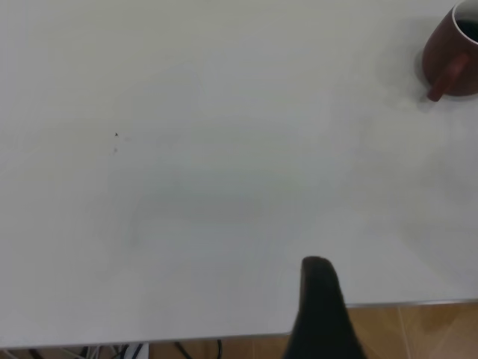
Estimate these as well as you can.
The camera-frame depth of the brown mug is 535 millimetres.
